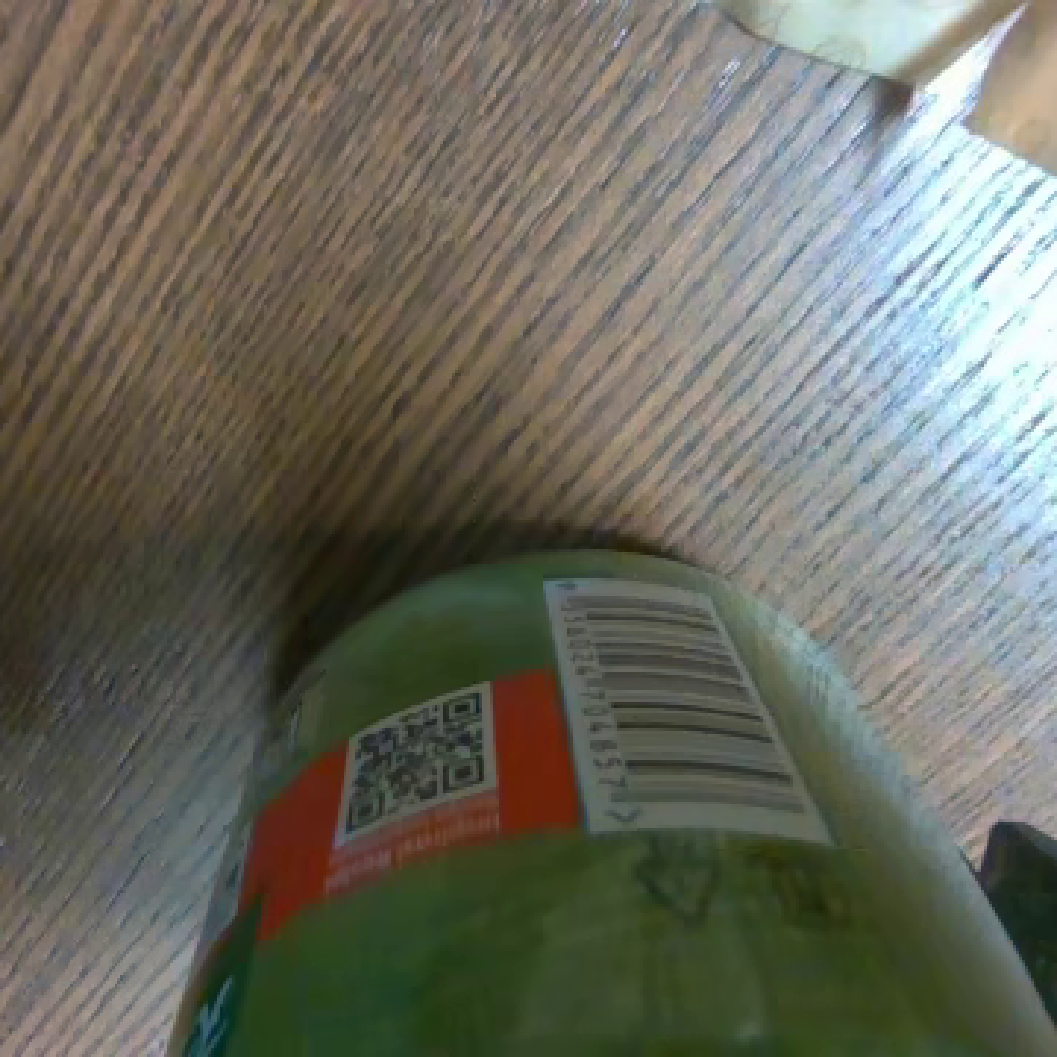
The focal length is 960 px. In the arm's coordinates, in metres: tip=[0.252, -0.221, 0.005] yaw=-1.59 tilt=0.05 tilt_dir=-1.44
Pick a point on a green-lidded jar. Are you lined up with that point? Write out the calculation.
Green-lidded jar: pixel (591, 850)
Going straight down, the gripper lands at: (481, 777)
Offset right in the image ≈ 0.005 m
Offset up in the image ≈ 0.029 m, after correcting for the viewing angle (in raw pixels, the point is below the landing spot)
Image right, in the arm's axes = (cos(yaw), sin(yaw)) = (cos(-1.59), sin(-1.59)) = (-0.019, -1.000)
Image up, in the arm's axes = (-sin(yaw), cos(yaw)) = (1.000, -0.019)
Move = offset right · image right + offset up · image up = 0.005 · (-0.019, -1.000) + 0.029 · (1.000, -0.019) = (0.029, -0.006) m
New position = tip + move = (0.252, -0.221) + (0.029, -0.006) = (0.281, -0.227) m
Length of the move = √(0.029² + (-0.006)²) = 0.030 m
Lined up (within 0.02 m)? 0.030 ≥ 0.02, so no
